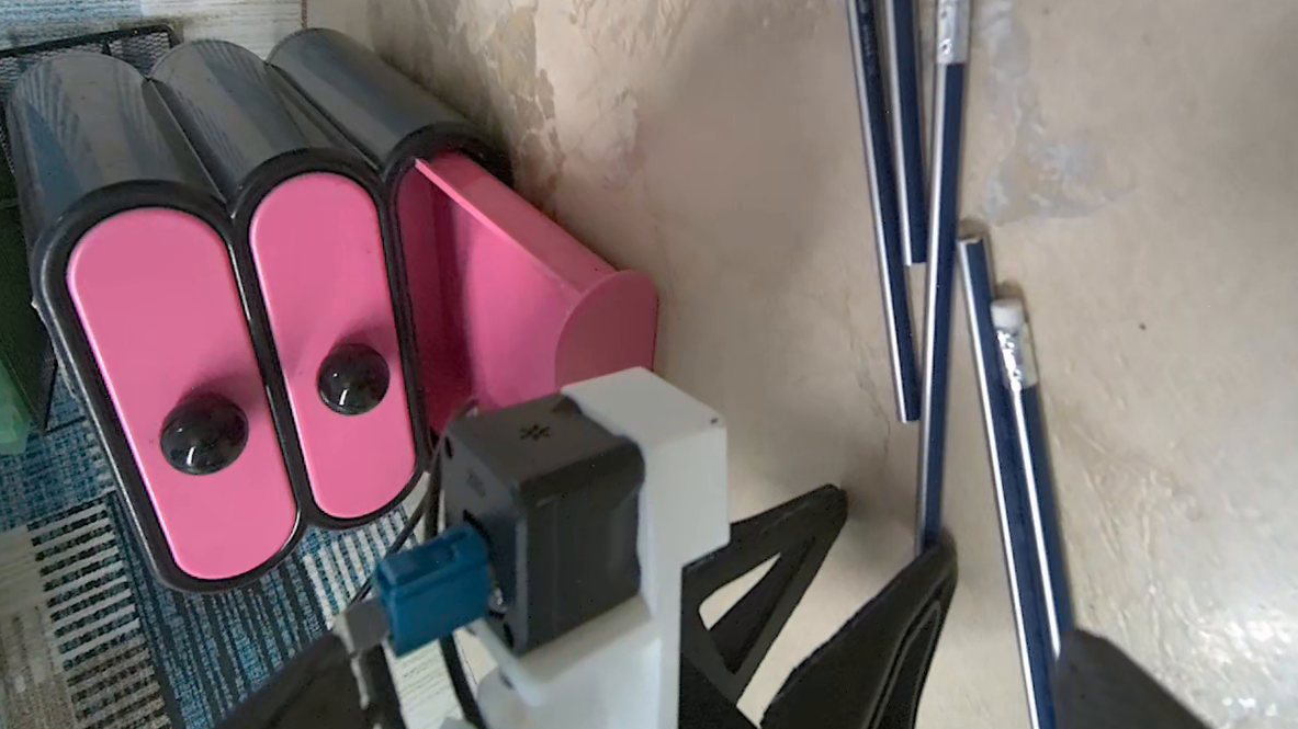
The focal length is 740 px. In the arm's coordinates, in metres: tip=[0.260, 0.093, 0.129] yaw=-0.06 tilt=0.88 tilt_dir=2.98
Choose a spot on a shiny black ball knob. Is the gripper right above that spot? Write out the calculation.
Shiny black ball knob: at (202, 429)
Where the gripper would land: (1121, 378)
Error right in the image ≈ -0.275 m
Error up in the image ≈ -0.089 m
Image right, in the arm's axes = (cos(yaw), sin(yaw)) = (cos(-0.06), sin(-0.06)) = (0.998, -0.060)
Image up, in the arm's axes = (-sin(yaw), cos(yaw)) = (0.060, 0.998)
Move = error right · image right + error up · image up = -0.275 · (0.998, -0.060) + (-0.089) · (0.060, 0.998) = (-0.280, -0.072) m
Goal = tip + move = (0.260, 0.093) + (-0.280, -0.072) = (-0.020, 0.021) m
Length of the move = √((-0.280)² + (-0.072)²) = 0.289 m
Lined up (within 0.02 m)? 0.289 ≥ 0.02, so no
